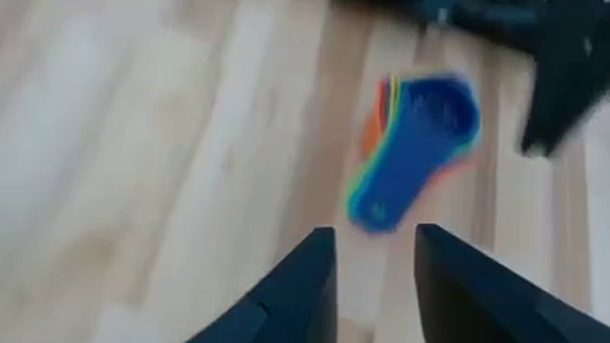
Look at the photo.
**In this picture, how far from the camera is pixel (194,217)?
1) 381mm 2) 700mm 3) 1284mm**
1) 381mm

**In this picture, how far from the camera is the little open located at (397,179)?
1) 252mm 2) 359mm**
2) 359mm

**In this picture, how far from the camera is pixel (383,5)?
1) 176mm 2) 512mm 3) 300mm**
2) 512mm

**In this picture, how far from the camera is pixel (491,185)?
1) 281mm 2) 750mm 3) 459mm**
3) 459mm

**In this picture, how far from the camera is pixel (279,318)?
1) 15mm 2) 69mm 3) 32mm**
2) 69mm

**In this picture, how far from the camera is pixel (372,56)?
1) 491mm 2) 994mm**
1) 491mm

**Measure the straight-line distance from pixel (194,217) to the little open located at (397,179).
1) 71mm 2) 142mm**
2) 142mm

